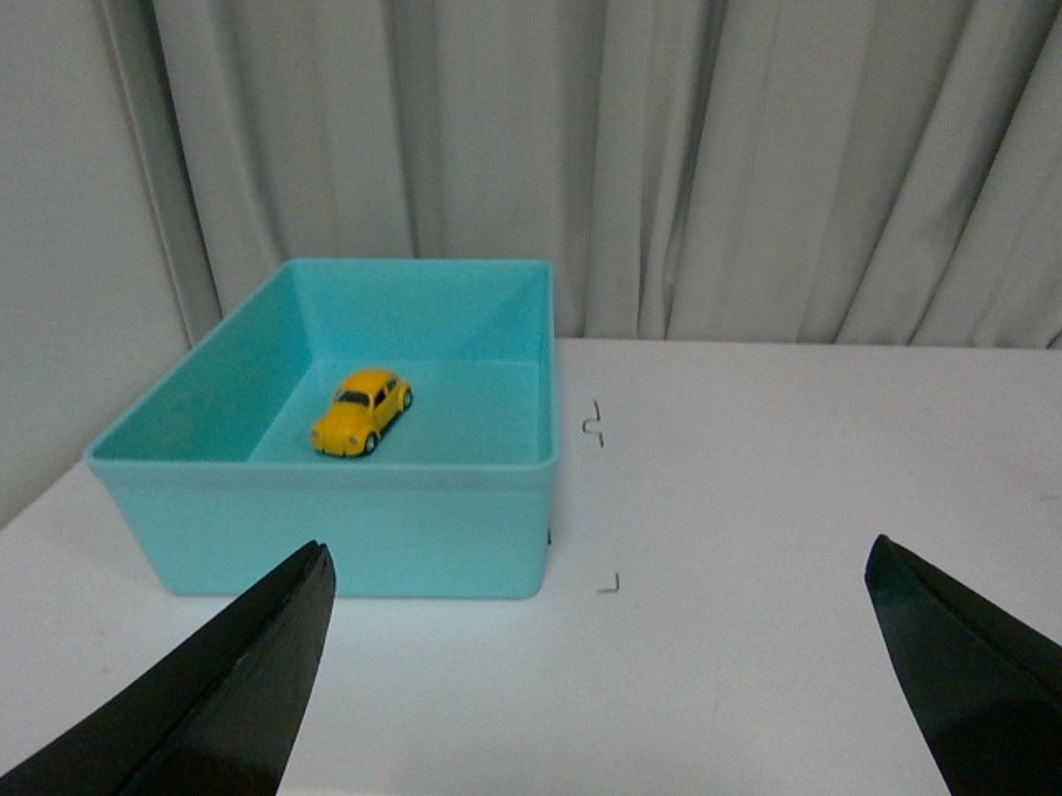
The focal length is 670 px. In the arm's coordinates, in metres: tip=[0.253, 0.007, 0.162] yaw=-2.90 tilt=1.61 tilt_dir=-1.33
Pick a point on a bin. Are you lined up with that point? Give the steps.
Bin: at (500, 538)
Going straight down, the gripper lands: below the image
Error right in the image ≈ -0.022 m
Error up in the image ≈ 0.209 m
Image right, in the arm's axes = (cos(yaw), sin(yaw)) = (cos(-2.90), sin(-2.90)) = (-0.971, -0.239)
Image up, in the arm's axes = (-sin(yaw), cos(yaw)) = (0.239, -0.971)
Move = error right · image right + error up · image up = -0.022 · (-0.971, -0.239) + 0.209 · (0.239, -0.971) = (0.071, -0.198) m
Target = tip + move = (0.253, 0.007) + (0.071, -0.198) = (0.324, -0.191) m
Length of the move = √(0.071² + (-0.198)²) = 0.210 m
Lined up (within 0.02 m)? 0.210 ≥ 0.02, so no
